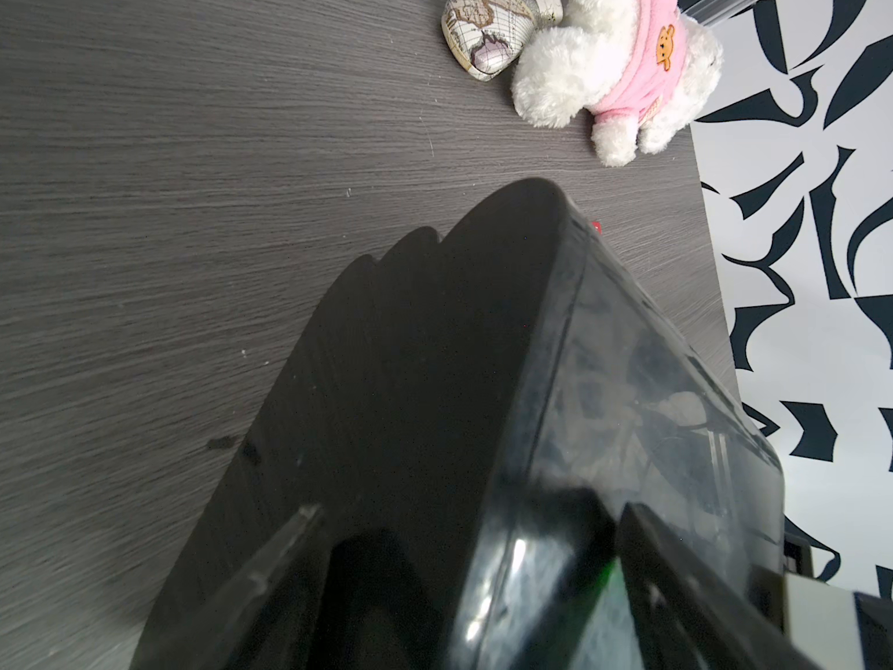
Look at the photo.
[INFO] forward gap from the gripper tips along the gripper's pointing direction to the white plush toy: 38.1 cm
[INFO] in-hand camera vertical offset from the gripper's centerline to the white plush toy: up 11.8 cm
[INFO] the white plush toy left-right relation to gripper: right
